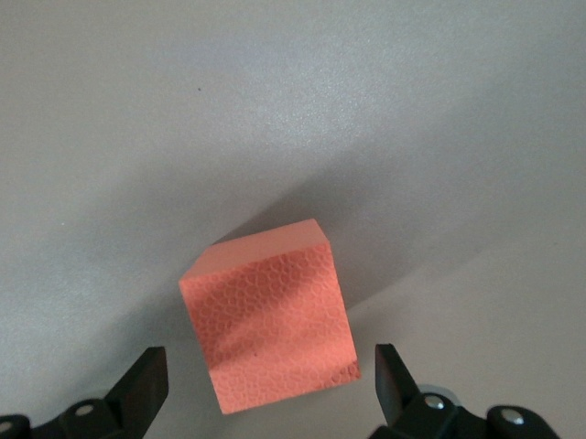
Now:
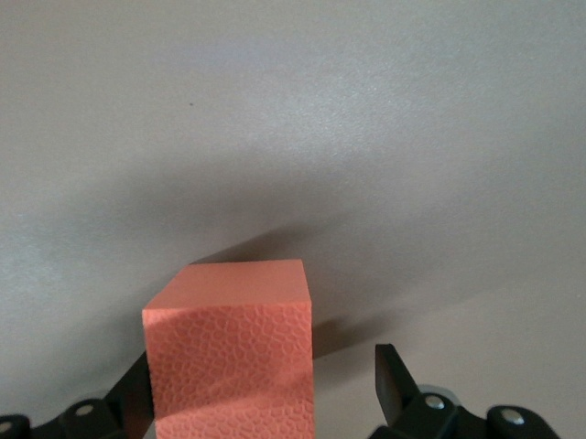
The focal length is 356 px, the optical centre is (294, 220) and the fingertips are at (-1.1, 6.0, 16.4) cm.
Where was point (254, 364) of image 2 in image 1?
[289, 310]
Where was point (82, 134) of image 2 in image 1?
[104, 136]
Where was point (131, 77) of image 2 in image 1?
[140, 74]
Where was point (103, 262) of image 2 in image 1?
[127, 261]
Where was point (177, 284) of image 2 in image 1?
[204, 259]
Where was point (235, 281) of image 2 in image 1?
[259, 247]
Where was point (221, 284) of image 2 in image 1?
[246, 252]
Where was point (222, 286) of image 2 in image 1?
[248, 253]
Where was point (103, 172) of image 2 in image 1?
[128, 169]
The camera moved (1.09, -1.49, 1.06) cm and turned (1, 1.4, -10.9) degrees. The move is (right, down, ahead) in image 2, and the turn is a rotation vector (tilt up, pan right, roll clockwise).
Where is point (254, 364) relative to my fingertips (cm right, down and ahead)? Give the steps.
Match in image 1: (289, 310)
Lens distortion: small
With the camera's turn undone = (289, 310) rotated by (-1, -1.4, 10.9) degrees = (263, 313)
Parallax in y = 313 - 364 = -51 px
Pixels from centre = 313 - 220 = 93 px
Depth = (focal length * move down - pixels from centre * move ahead) / parallax = (356 * (-1.49) - 93 * 1.06) / (-51) = (-530.44 - 98.58) / (-51) = -629.02 / (-51) = 12.3 cm
Right of the camera = (x - centre x) * depth / focal length = (254 - 294) * 12.3 / 356 = -1.4 cm
Down from the camera = (y - centre y) * depth / focal length = (364 - 220) * 12.3 / 356 = 5.0 cm
From the fingertips = (right, down, depth) - fingertips = (-1.4, 5.0, 12.3) - (-1.1, 6.0, 16.4) = (-0.3, -1.0, -4.1) cm
Between the fingers? maybe
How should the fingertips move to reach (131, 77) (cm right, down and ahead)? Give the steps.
Match in image 1: (140, 74)
Lens distortion: small
With the camera's turn undone = (140, 74) rotated by (-1, -1.4, 10.9) degrees = (161, 52)
Parallax in x = 161 - 131 = 30 px
Pixels from centre = 161 - 294 = -133 px
Depth = (focal length * move right - pixels from centre * move ahead) / parallax = (356 * 1.09 - (-133) * 1.06) / 30 = (388.04 - (-140.98)) / 30 = 529.02 / 30 = 17.6 cm
Right of the camera ~ -8.2 cm
Down from the camera ~ -7.2 cm
From the fingertips = (right, down, depth) - fingertips = (-8.2, -7.2, 17.6) - (-1.1, 6.0, 16.4) = (-7.1, -13.2, 1.2) cm
Between the fingers? no
